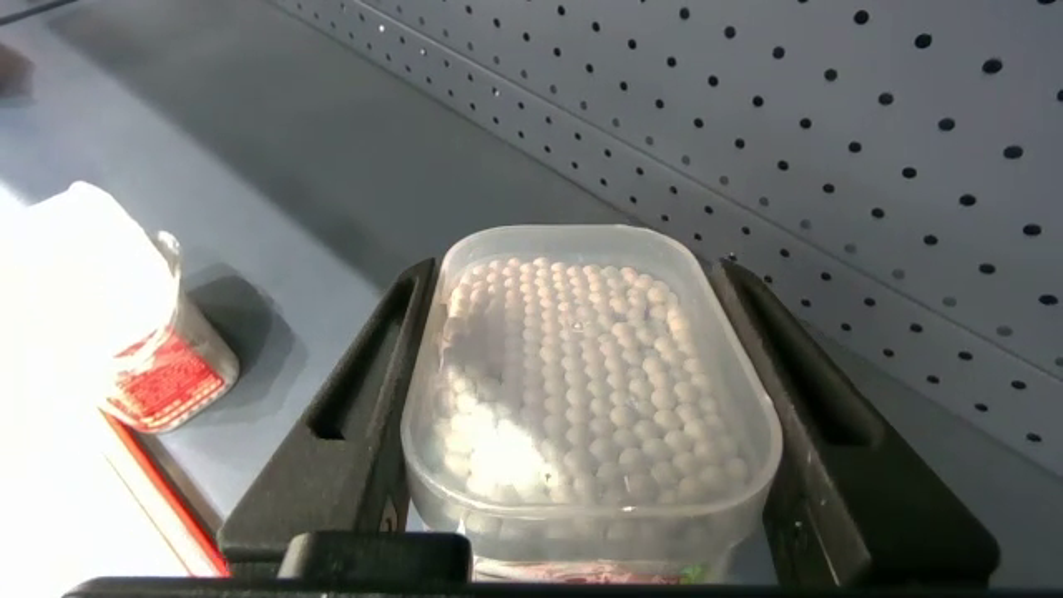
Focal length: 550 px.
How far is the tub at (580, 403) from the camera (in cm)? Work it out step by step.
Real span ≈ 6.5 cm
Edge pixels: (406, 403), (773, 403)
Apparent span = 773 - 406 = 367 px
Distance = focal length · real span / apparent span = 550 · 6.5 / 367 = 9.7 cm
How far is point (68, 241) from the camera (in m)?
0.25
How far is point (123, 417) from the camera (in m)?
0.27
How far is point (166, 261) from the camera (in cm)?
25.0
